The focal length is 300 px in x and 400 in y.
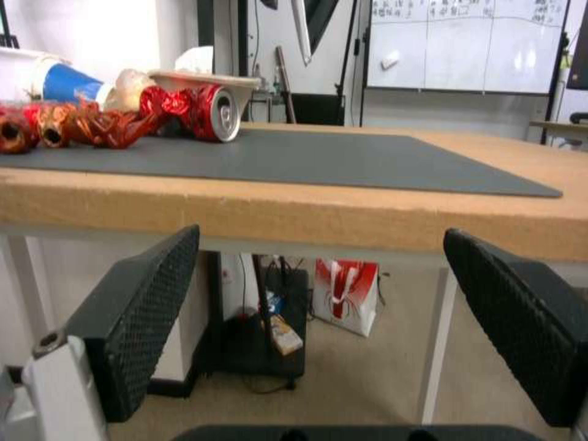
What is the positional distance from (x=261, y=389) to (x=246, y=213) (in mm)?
1046

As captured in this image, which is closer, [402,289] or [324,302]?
[324,302]

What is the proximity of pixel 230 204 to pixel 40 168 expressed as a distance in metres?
0.16

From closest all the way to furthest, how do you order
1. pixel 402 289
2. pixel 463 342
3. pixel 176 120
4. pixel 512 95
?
pixel 176 120 < pixel 463 342 < pixel 402 289 < pixel 512 95

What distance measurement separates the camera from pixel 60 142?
303 mm

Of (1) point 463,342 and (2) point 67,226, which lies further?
(1) point 463,342

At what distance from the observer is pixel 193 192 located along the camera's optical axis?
18.6cm

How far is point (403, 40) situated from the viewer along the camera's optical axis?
2.35m

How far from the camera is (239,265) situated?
3.910ft

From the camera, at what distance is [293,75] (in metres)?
2.71

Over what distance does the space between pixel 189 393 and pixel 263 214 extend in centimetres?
107.6

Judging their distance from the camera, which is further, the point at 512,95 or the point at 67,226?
the point at 512,95

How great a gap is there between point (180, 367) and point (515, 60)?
2818 mm

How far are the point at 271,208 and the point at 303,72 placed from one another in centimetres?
272.2

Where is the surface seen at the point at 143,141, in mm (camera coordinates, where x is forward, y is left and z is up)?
(366, 188, 75)

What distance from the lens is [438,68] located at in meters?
2.38

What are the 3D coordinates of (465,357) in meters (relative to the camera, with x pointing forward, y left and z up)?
(1.295, -0.741, -0.443)

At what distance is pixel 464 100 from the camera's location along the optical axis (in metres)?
2.68

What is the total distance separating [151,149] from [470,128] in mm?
3053

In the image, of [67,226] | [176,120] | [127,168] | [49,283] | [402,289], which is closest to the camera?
[67,226]

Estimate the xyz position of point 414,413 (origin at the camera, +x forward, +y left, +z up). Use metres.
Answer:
(1.051, -0.423, -0.509)

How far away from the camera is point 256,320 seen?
4.289ft

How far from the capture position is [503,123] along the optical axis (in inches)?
106.23
